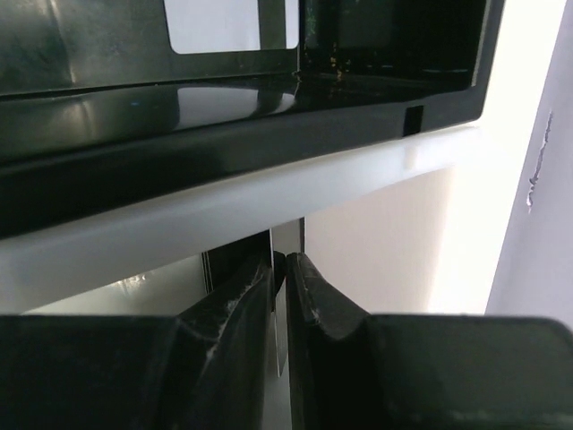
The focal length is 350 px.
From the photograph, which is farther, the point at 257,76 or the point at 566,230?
the point at 566,230

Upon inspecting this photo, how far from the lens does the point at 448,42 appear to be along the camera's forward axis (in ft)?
0.318

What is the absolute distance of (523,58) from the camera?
26.8 cm

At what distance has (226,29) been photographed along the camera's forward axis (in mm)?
122

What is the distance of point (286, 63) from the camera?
0.462 feet

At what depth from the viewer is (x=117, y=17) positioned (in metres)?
0.102

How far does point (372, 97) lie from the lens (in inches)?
3.35

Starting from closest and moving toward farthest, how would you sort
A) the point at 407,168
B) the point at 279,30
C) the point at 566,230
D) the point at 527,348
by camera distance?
the point at 527,348 → the point at 407,168 → the point at 279,30 → the point at 566,230

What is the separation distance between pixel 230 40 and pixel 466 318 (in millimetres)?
122

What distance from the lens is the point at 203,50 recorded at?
4.74 inches

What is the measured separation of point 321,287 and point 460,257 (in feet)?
0.911

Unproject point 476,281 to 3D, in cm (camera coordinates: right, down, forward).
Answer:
(20.4, 7.1, 37.2)

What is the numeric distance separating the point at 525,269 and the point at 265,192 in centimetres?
44.0

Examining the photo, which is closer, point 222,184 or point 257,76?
point 222,184

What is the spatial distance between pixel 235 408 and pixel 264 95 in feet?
0.237

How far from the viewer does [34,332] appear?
1.26 inches

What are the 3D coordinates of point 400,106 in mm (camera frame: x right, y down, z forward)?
(27, -25, 81)
